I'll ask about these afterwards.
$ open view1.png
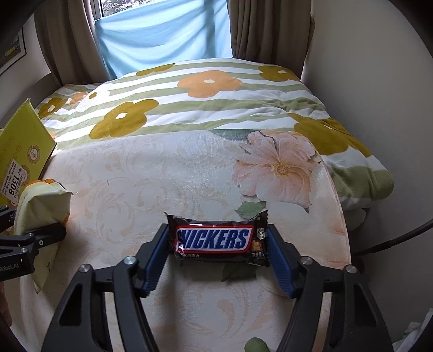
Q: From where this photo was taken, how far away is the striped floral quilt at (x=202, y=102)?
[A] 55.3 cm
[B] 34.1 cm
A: [A]
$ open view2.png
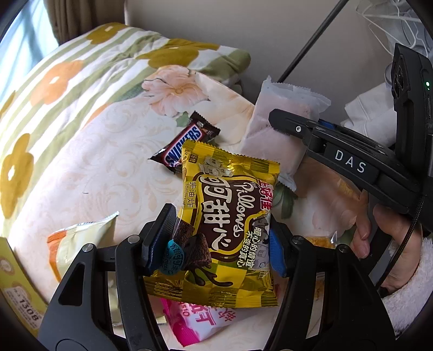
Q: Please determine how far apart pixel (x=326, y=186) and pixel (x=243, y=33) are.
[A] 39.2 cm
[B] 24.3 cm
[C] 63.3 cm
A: [C]
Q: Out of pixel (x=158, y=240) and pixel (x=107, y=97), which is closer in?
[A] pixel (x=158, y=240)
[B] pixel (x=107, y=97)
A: [A]
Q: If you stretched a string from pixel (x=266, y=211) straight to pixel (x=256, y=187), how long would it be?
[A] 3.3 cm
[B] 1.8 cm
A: [B]
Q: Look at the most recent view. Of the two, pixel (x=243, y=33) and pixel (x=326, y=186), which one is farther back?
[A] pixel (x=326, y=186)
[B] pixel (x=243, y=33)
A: [B]
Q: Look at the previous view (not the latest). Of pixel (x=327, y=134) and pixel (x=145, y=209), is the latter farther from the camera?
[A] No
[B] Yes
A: [A]
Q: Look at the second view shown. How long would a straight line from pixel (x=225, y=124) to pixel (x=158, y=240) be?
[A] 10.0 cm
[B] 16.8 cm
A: [B]
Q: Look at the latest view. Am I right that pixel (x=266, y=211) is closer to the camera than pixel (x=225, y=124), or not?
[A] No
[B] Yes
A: [B]
